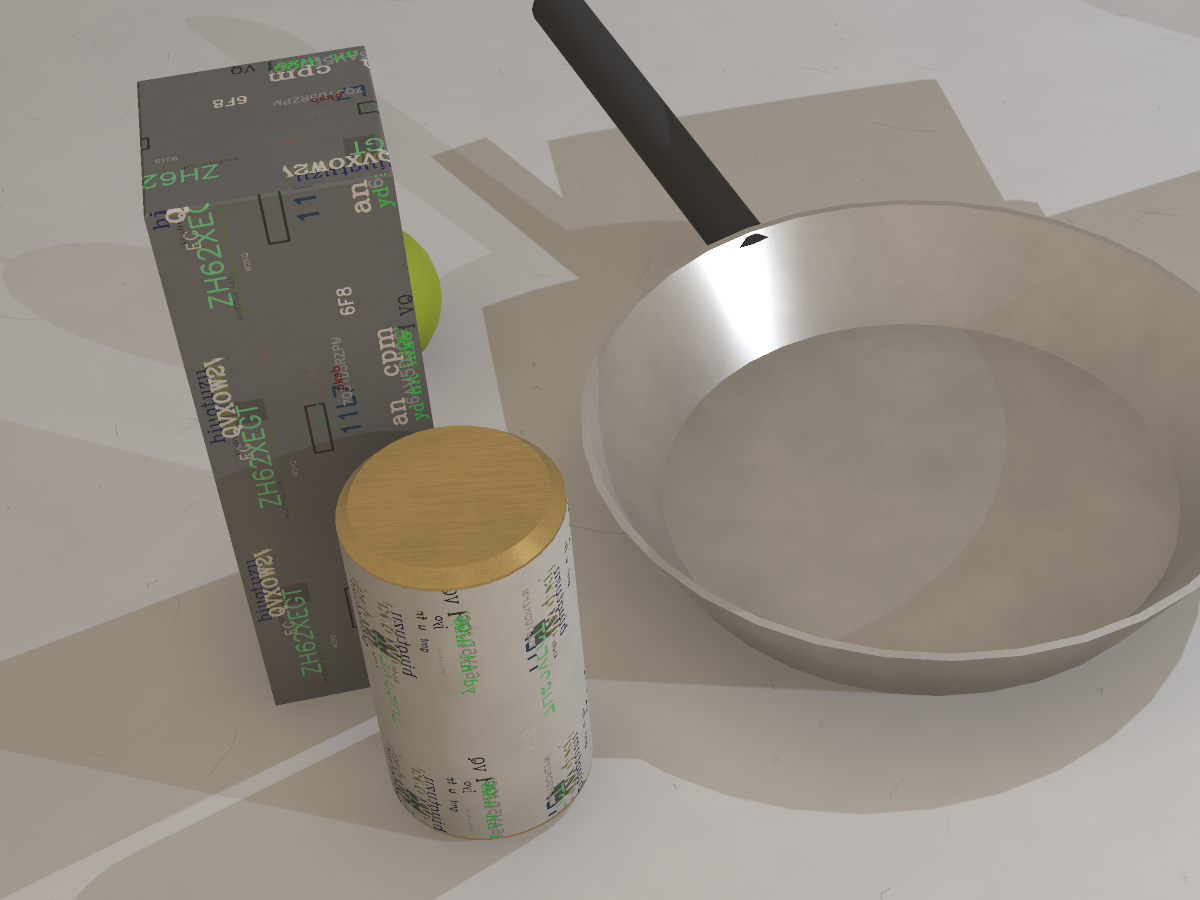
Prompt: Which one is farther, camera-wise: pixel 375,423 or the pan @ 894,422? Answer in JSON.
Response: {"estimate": "pan @ 894,422"}

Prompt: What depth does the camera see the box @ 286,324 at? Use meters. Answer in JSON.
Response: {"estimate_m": 0.555}

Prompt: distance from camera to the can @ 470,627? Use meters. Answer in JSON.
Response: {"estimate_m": 0.543}

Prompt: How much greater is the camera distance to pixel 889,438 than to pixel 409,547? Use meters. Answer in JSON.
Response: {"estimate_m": 0.193}

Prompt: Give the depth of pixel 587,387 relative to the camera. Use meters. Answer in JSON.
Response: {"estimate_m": 0.701}

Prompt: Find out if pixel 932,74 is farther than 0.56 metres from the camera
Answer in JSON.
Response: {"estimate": true}

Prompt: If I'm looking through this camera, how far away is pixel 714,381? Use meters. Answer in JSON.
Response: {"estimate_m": 0.759}

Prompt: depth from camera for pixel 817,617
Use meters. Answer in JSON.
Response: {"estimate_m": 0.668}

